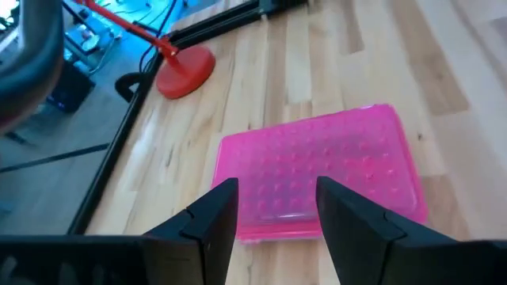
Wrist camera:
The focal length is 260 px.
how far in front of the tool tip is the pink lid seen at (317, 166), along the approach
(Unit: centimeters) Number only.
13.4
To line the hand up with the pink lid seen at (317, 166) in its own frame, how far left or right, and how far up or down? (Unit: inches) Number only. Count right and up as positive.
2.0, -2.0
